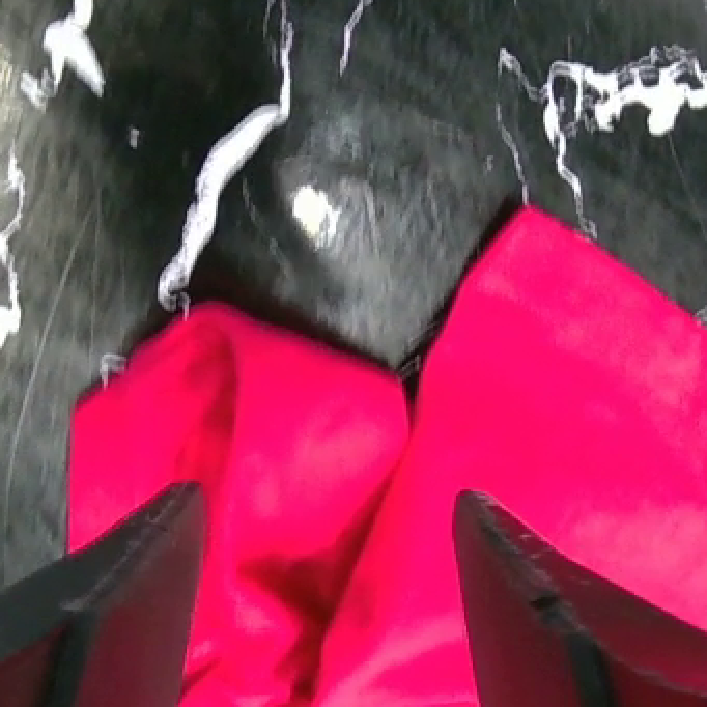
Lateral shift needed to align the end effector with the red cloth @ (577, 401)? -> Right by 6.5cm.
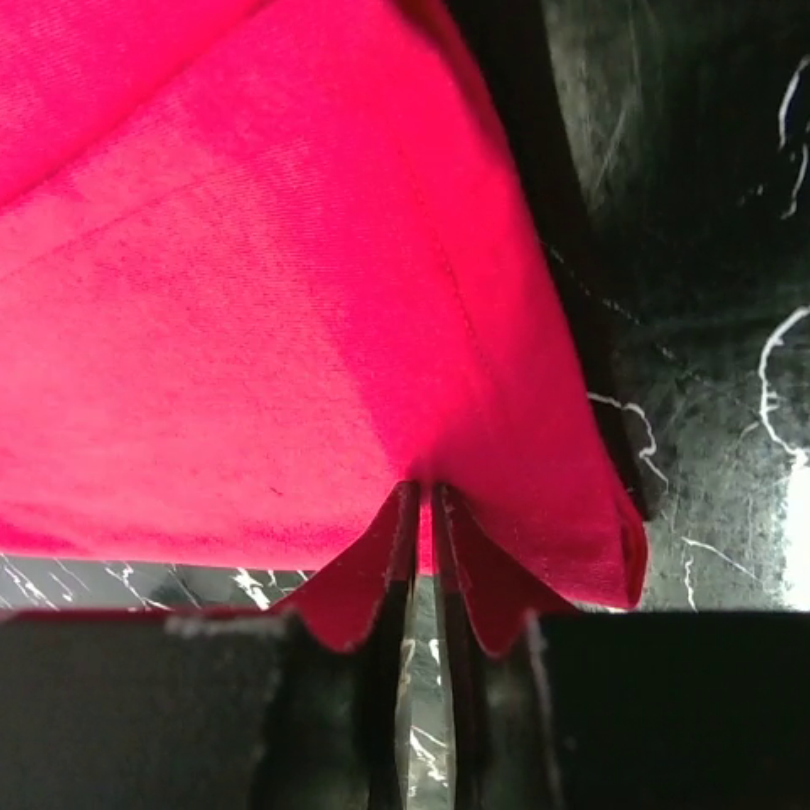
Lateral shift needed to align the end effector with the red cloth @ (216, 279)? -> Left by 4.2cm.
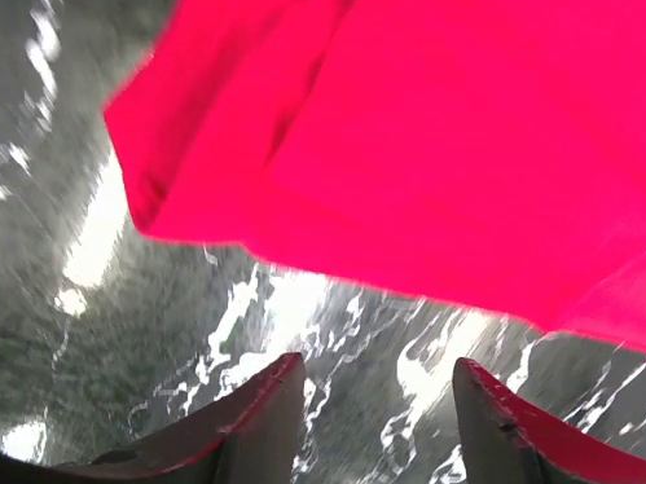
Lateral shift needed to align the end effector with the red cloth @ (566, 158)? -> Right by 8.5cm.
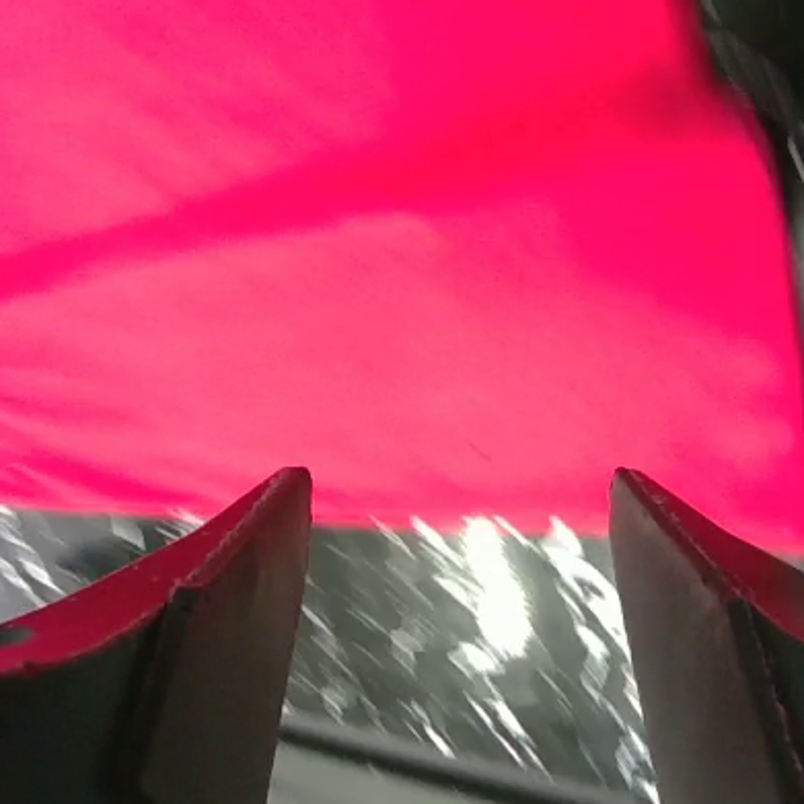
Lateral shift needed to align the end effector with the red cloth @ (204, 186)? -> Left by 7.2cm.
